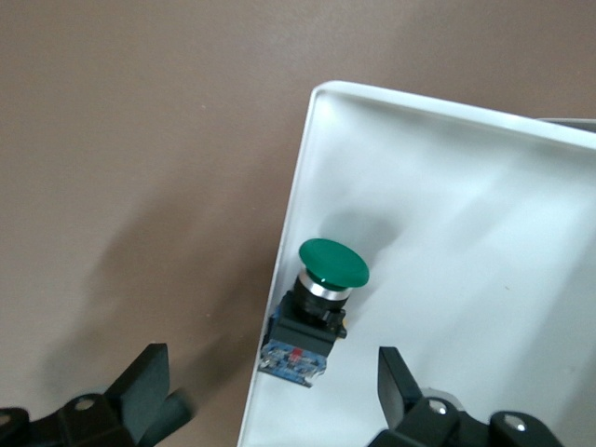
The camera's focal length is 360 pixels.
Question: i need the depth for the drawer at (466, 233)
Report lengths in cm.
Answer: 19.7 cm

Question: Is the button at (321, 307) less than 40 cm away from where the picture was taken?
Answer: yes

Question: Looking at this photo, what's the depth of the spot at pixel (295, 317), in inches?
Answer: 8.0 in

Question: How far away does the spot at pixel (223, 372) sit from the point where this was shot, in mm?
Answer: 339 mm

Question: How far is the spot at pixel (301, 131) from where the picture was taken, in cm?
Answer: 26.2 cm

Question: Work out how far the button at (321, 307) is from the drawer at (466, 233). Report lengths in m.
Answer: 0.089 m

